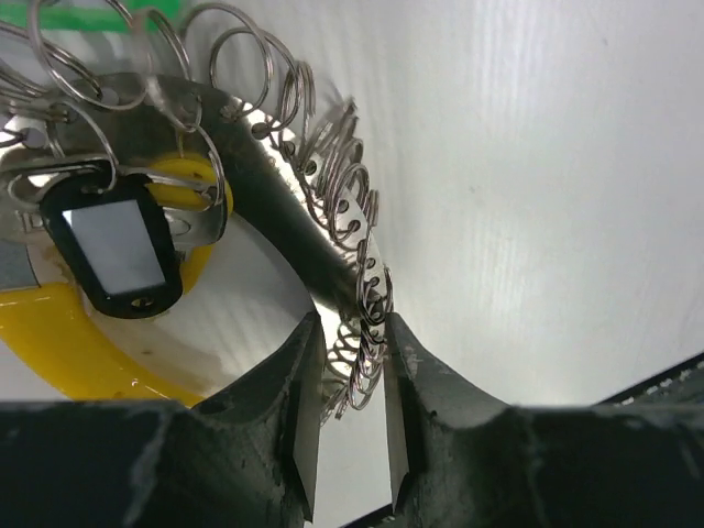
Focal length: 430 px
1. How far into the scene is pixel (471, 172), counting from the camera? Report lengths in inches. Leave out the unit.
5.4
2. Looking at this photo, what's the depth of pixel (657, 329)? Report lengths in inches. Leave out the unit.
9.8
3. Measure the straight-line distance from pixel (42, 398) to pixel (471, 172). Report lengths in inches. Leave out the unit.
5.8
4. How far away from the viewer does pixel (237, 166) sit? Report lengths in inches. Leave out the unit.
4.1
